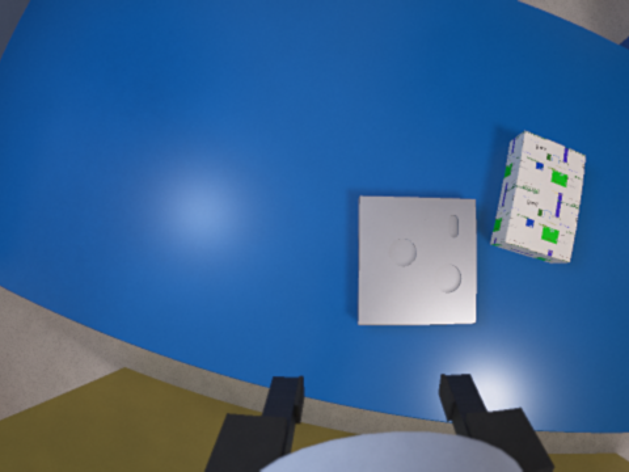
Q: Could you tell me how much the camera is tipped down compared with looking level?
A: roughly 84°
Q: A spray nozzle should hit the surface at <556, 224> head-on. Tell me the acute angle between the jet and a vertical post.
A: roughly 0°
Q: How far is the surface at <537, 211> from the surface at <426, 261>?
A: roughly 122 mm
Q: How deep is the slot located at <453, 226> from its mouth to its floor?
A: roughly 4 mm
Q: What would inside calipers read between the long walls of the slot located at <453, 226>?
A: roughly 10 mm
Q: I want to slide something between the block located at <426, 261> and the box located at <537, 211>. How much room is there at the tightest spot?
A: roughly 23 mm
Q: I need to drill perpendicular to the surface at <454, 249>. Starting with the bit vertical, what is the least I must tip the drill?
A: roughly 0°
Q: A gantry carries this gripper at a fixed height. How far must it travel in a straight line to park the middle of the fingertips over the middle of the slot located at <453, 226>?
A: roughly 129 mm
